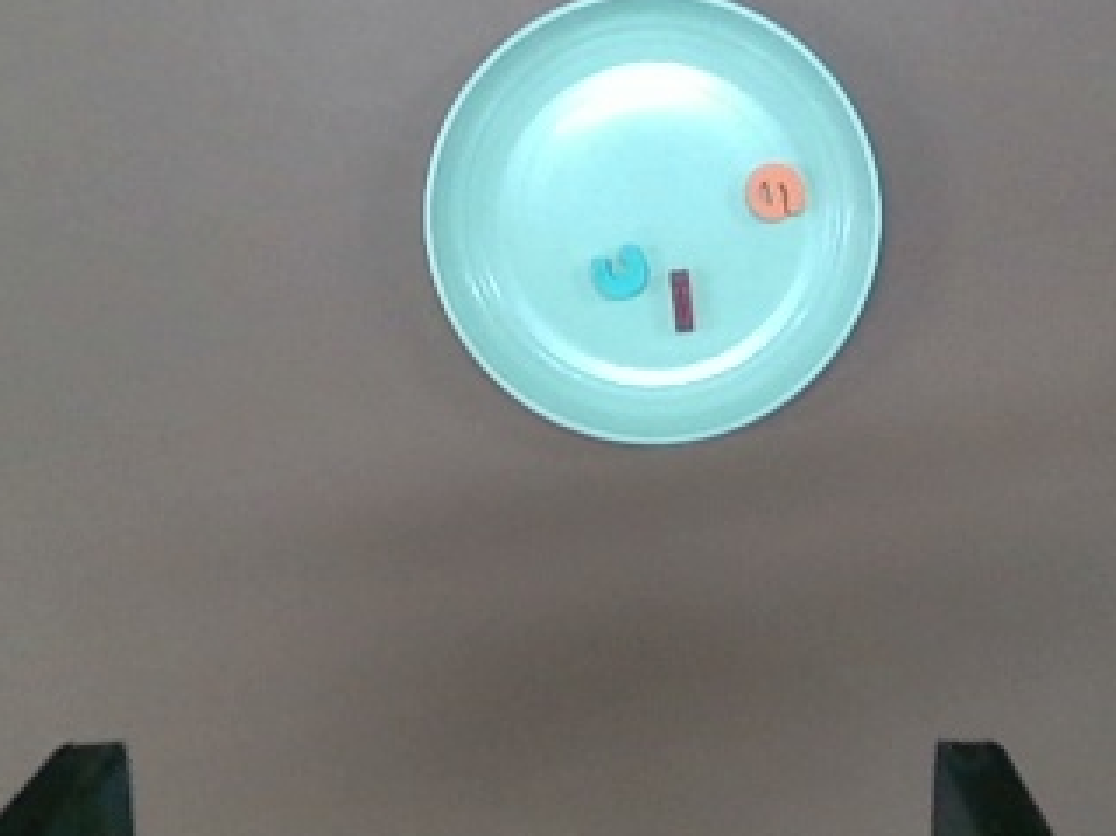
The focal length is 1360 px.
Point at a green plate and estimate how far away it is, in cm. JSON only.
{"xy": [606, 218], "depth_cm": 60.8}
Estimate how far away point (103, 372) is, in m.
0.622
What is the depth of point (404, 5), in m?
0.606
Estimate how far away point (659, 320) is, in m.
0.610
